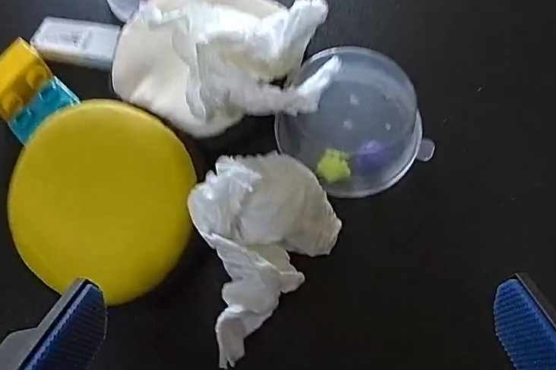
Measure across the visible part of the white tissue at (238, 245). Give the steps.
Actual size ≈ 4.2 cm
Edges: (188, 204), (292, 290)
Apparent size = √((292 − 188)² + (290 − 204)²) = 135 px
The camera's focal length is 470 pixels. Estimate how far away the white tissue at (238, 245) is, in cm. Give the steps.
Depth = focal length × actual size ÷ apparent size = 470 × 4.2 ÷ 135 = 14.6 cm
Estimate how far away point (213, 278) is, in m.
0.17
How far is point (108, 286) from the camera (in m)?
0.14
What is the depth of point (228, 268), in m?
0.14
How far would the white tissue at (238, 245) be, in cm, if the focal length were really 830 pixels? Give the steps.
Depth = focal length × actual size ÷ apparent size = 830 × 4.2 ÷ 135 = 25.8 cm
